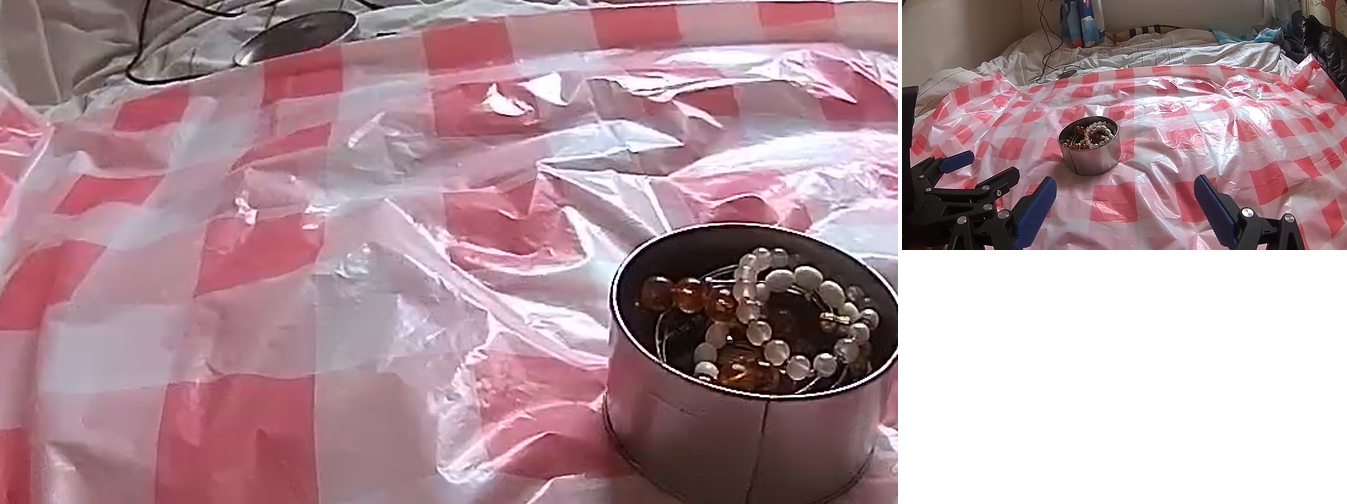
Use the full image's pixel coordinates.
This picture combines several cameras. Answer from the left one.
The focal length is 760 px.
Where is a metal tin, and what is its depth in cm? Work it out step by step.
Location: (753, 433)
Edge pixels: (609, 358), (890, 382)
Span in the image = sqrt((890 - 609)^2 + (382 - 358)^2) = 282 px
Physical span: about 8.4 cm
Distance from the camera = focal length * physical span / span in the image = 760 * 8.4 / 282 = 22.6 cm
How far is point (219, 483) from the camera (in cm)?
23.0
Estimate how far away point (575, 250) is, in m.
0.318
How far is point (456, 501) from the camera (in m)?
0.222
